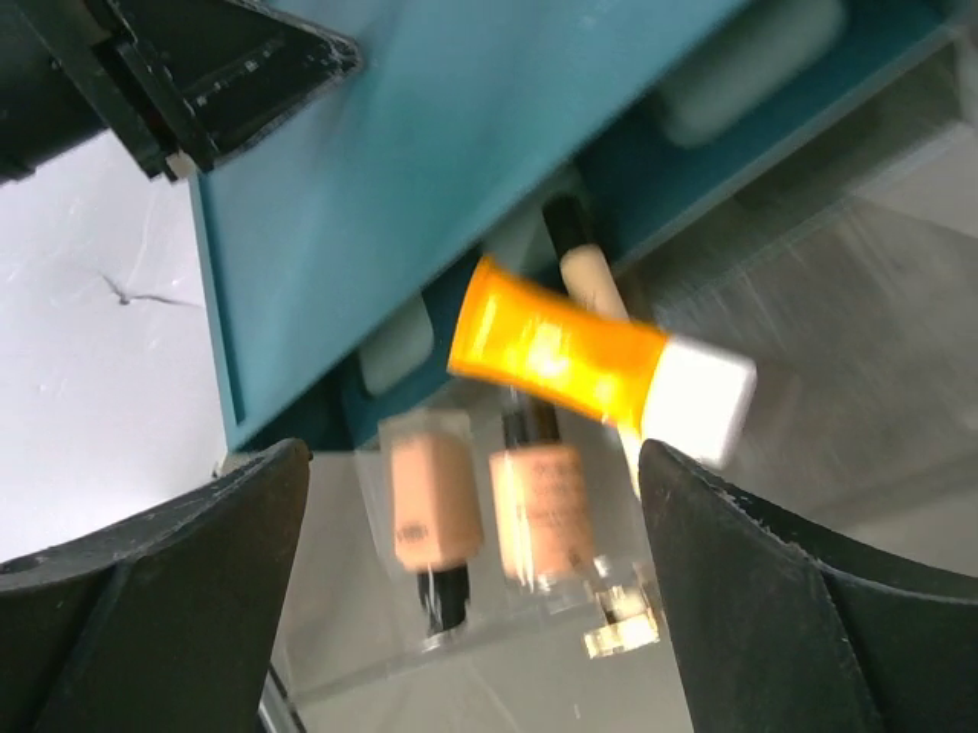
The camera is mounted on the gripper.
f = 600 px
Is the slim beige stick at 590,275 farther than 30 centimeters from the gripper's fingertips by straight-line distance?
(A) Yes (B) No
B

the move from the orange tube at 557,359 to the slim beige stick at 590,275 in camera left/right, up/down, forward/back?
(A) 1.6 centimeters to the right, 3.4 centimeters up and 2.2 centimeters forward (B) 1.6 centimeters to the right, 3.4 centimeters down and 2.2 centimeters forward
A

